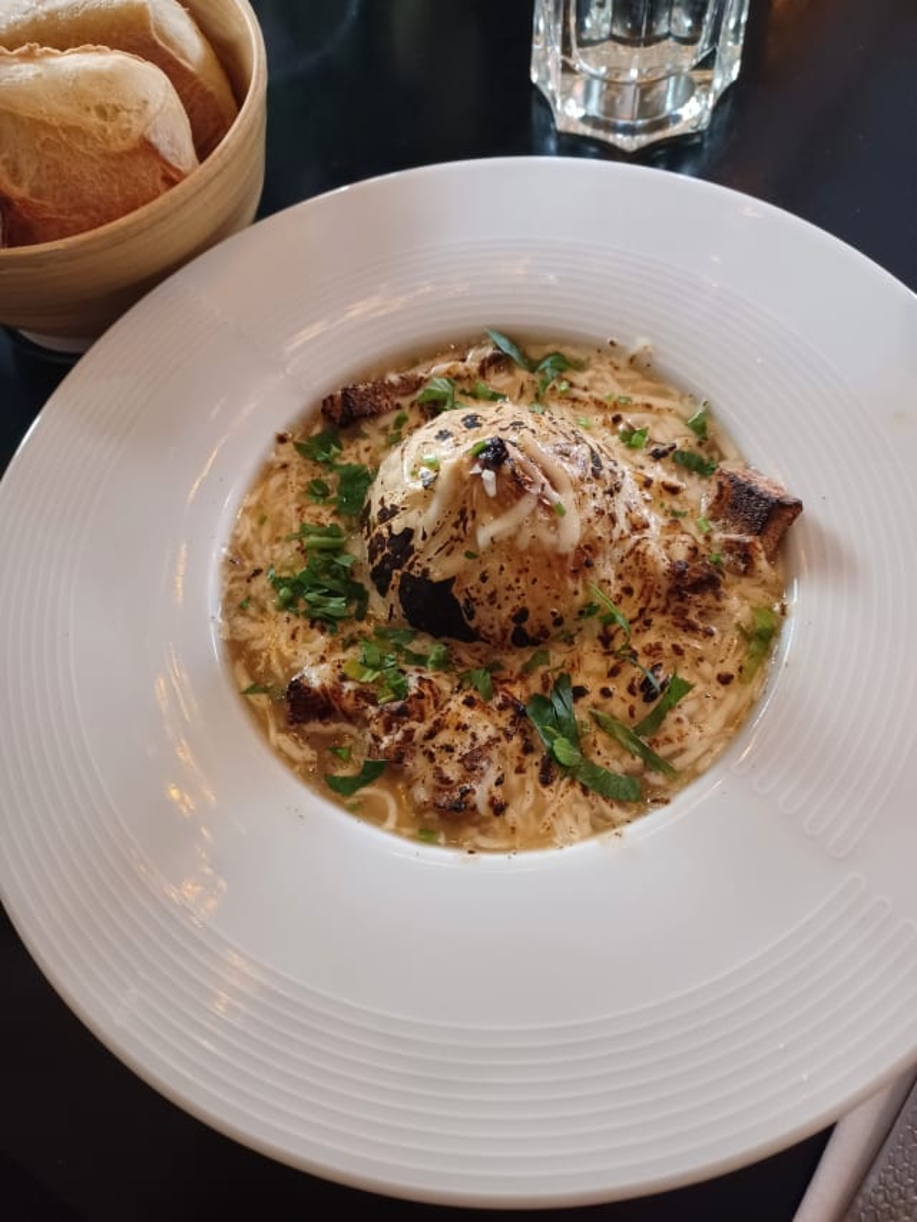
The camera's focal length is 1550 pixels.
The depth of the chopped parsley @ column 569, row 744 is 38 centimeters.
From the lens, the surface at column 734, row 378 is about 42 centimeters away.
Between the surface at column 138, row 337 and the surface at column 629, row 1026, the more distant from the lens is the surface at column 138, row 337.
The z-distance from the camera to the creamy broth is 40 centimeters.
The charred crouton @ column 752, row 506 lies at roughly 40 centimeters from the camera.
